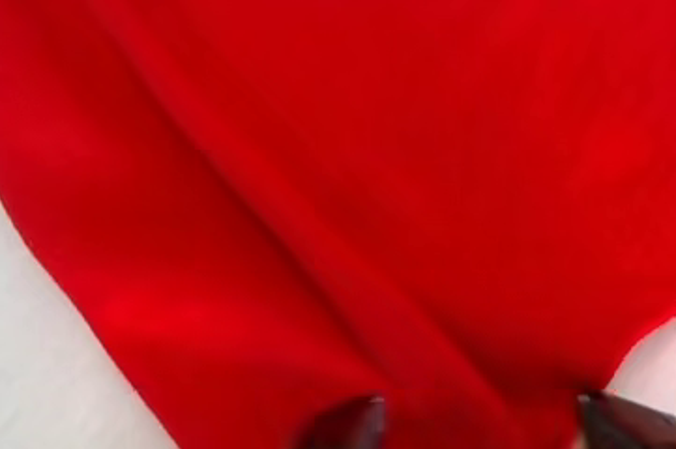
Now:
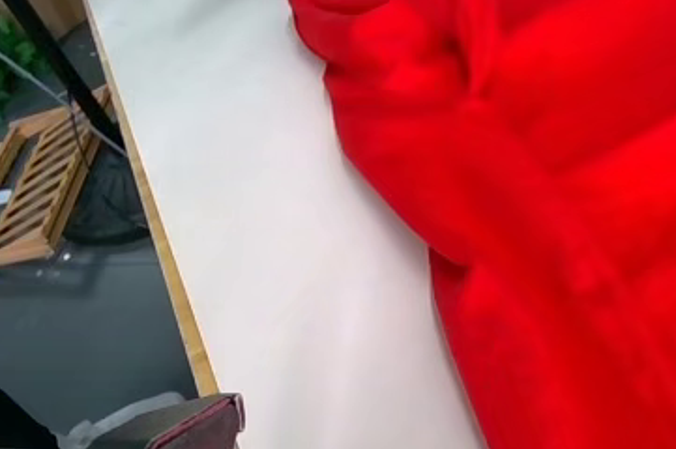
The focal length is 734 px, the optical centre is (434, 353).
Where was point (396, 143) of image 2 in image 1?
out of view
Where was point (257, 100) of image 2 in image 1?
out of view
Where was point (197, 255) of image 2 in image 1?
out of view
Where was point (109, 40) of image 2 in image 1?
out of view
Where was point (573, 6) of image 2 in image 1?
out of view
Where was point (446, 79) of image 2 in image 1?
out of view
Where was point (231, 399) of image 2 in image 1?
on the gripper
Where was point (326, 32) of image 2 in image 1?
out of view
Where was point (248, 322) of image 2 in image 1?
out of view
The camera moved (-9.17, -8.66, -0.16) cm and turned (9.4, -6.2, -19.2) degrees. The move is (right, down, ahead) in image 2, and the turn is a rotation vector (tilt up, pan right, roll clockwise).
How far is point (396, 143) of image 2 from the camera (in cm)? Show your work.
In image 1: out of view, so can't triangulate
Depth by eye ~ 25.6 cm
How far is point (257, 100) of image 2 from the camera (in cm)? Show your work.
In image 1: out of view, so can't triangulate
Depth by eye ~ 31.0 cm
